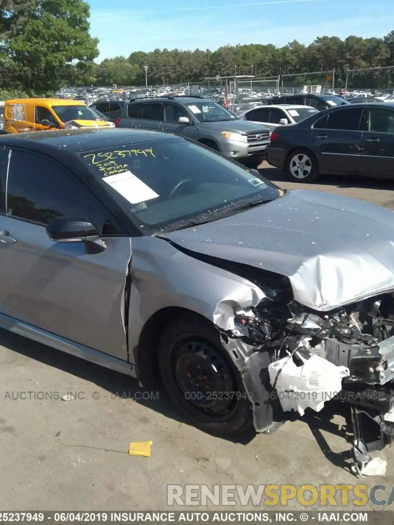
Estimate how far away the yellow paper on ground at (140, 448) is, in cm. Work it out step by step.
Edges: (128, 449), (151, 449)
Physical size ≈ 13.1 cm
Apparent size = 151 - 128 = 23 px
Focal length ≈ 540 px
Depth = focal length · physical size / apparent size = 540 · 13.1 / 23 = 307.6 cm
